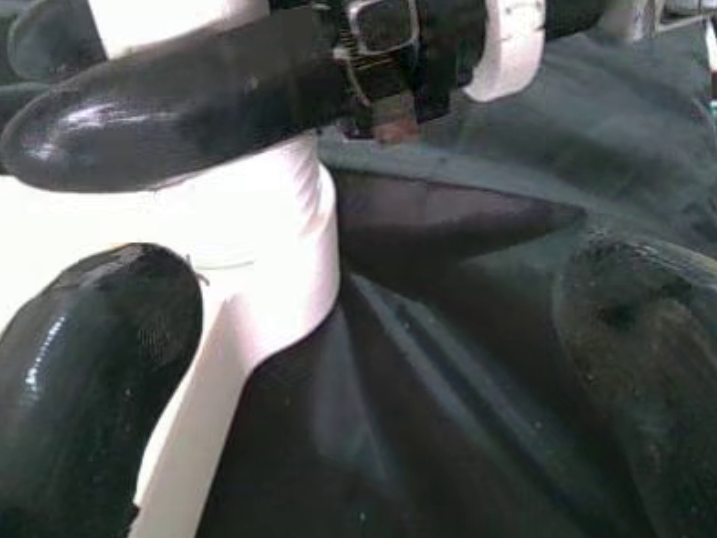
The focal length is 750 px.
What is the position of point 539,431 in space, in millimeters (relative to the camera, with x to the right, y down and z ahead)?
(47, 42, 195)

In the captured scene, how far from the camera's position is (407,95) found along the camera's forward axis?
14.5 centimetres

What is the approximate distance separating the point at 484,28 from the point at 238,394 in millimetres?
116

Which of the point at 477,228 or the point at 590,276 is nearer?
the point at 590,276

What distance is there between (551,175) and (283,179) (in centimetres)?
12.8

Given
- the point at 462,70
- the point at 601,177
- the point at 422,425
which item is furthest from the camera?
the point at 601,177

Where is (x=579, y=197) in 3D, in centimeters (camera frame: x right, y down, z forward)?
(7.4, -2.4, 25.2)

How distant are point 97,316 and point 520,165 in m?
0.214

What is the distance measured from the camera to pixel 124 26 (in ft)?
0.452

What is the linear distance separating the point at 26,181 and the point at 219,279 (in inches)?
2.33

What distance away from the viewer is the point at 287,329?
0.683 feet

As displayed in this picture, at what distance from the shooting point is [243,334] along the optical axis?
0.199 meters

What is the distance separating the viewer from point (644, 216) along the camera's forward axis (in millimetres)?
247

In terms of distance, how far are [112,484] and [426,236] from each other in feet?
0.602

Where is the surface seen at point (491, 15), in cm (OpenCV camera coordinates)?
(2.6, -4.9, 14.2)

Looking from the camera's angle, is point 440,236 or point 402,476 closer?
point 402,476

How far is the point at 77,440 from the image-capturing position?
0.064 meters

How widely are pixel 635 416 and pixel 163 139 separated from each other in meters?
0.091

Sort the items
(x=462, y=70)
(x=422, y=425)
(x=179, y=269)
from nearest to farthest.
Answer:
(x=179, y=269) < (x=462, y=70) < (x=422, y=425)

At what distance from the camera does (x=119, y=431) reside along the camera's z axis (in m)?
0.071

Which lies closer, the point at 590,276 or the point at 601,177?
the point at 590,276

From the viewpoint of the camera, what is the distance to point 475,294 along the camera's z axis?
229 mm

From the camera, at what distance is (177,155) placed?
13.5 cm
